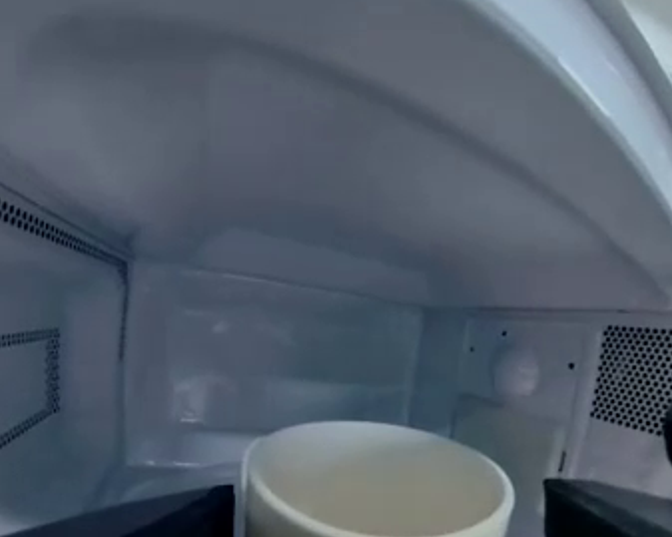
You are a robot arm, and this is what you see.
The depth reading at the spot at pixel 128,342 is 23 cm.
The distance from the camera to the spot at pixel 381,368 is 30 cm.
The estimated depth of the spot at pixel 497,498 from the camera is 6 cm.
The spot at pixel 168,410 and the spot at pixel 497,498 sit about 28 cm from each other.
